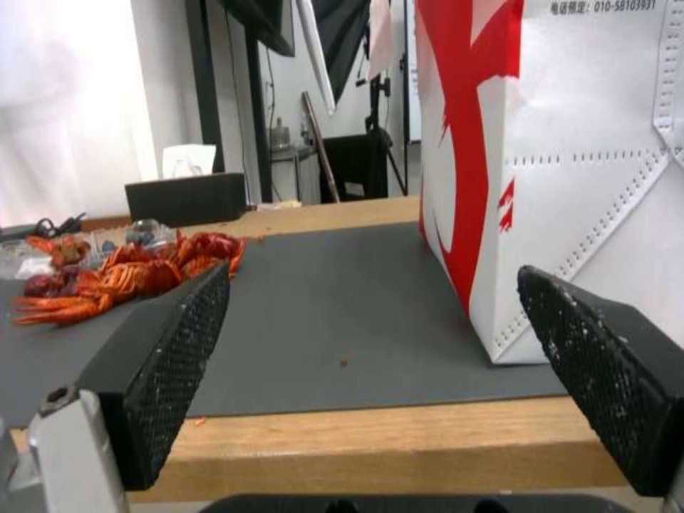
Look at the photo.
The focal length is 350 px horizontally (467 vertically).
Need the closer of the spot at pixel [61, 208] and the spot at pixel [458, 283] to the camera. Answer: The spot at pixel [458, 283].
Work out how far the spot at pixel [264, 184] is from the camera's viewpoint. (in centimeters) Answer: Approximately 149.5 cm.
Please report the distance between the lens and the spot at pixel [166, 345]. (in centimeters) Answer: Approximately 8.2 cm.
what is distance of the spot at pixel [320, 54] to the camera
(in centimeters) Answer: Approximately 122.9 cm.
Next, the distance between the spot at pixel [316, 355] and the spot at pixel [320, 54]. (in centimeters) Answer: Approximately 114.8 cm.
